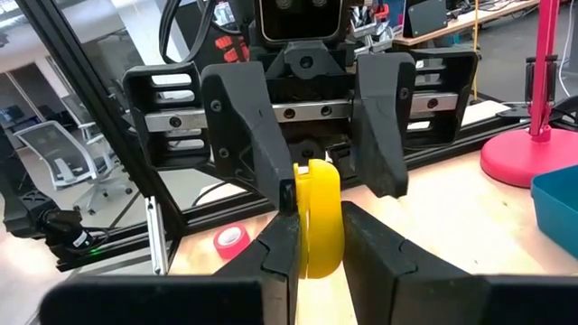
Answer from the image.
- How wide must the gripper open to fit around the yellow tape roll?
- 0.013 metres.
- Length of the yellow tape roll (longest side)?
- 0.038 metres.
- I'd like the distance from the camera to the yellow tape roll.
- 0.089 metres.
